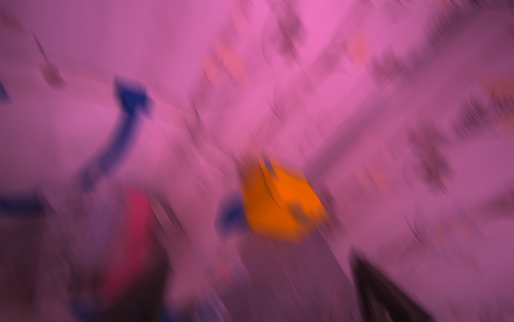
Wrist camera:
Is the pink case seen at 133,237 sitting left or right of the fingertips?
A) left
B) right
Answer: A
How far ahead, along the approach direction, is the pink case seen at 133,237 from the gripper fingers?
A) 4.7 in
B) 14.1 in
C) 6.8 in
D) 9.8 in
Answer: A
